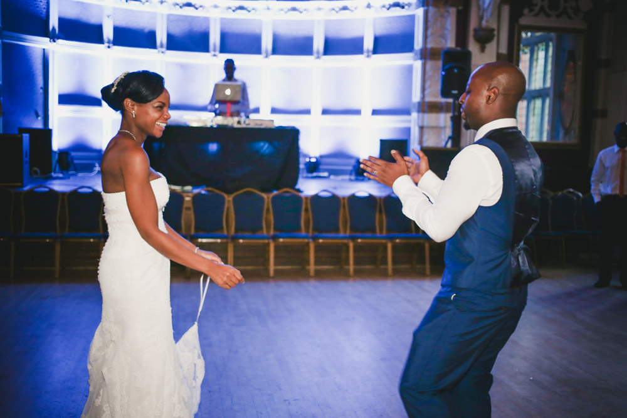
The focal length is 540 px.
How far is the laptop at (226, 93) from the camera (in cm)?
744.9
